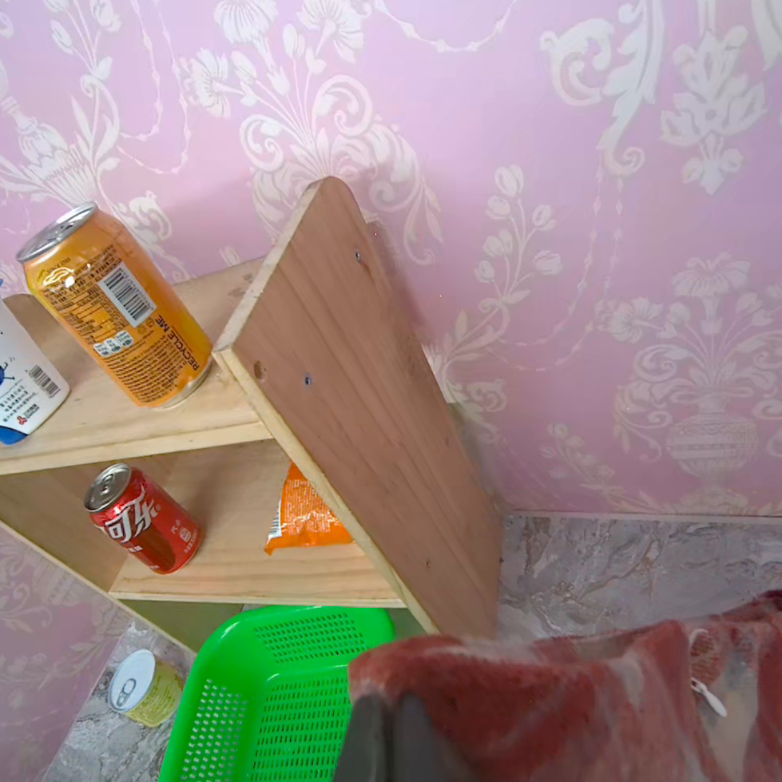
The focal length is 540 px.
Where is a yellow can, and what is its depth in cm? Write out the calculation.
Position in the image: (94, 277)
Opposite edges: (81, 343), (158, 270)
Span in the image = sqrt((158 - 81)**2 + (343 - 270)**2) = 106 px
Physical span ~ 6.3 cm
Depth = focal length * physical span / span in the image = 540 * 6.3 / 106 = 32.1 cm
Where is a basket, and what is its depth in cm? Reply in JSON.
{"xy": [254, 746], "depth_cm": 65.6}
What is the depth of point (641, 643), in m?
0.14
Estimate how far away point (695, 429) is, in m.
0.54
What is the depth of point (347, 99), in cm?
41.2
